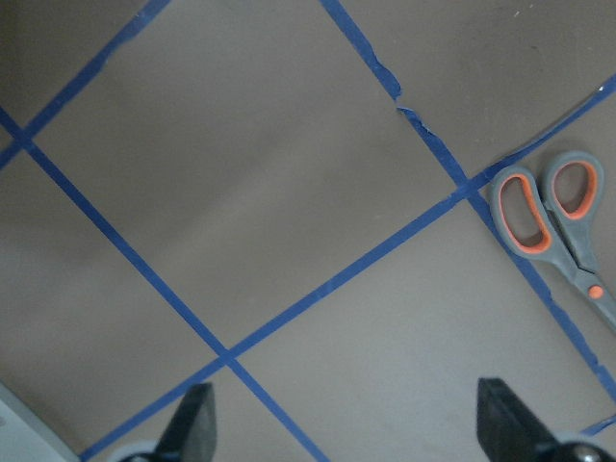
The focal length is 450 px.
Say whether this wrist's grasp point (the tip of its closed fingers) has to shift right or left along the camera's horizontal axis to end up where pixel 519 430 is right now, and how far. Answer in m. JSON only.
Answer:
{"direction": "right", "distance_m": 0.042}

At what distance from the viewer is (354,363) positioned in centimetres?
37.5

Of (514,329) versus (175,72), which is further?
(514,329)

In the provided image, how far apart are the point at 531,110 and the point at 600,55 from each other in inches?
2.09

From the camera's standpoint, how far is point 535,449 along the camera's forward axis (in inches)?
4.31

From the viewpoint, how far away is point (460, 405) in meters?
0.379

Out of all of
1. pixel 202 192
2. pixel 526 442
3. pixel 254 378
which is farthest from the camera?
pixel 254 378

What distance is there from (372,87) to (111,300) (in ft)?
0.888

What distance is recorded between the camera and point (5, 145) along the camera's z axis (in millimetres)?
342

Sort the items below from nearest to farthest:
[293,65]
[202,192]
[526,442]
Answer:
[526,442]
[293,65]
[202,192]

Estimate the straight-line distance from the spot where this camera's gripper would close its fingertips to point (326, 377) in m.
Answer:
0.231

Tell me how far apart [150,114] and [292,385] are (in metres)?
0.248

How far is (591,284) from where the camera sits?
331 millimetres

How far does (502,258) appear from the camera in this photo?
340 millimetres

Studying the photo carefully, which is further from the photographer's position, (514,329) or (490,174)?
(514,329)

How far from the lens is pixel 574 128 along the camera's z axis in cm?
30.9

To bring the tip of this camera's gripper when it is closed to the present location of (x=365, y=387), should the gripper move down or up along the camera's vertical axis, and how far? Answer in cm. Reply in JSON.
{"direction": "down", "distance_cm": 7.4}

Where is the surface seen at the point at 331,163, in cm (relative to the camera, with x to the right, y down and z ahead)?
(1.6, -5.1, 32.8)

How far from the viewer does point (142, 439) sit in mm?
412

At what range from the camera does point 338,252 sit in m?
0.348

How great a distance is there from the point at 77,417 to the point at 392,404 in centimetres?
28.8

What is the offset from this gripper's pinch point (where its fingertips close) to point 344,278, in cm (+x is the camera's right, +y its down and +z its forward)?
(1.5, -2.1, 19.3)

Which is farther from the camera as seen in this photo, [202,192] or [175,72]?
[202,192]

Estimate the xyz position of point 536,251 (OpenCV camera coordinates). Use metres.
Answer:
(0.165, 0.014, 0.324)

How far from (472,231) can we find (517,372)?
0.129m

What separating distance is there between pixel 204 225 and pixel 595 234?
0.294 metres

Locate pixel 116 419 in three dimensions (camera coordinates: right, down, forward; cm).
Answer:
(-17.6, 17.1, 40.9)
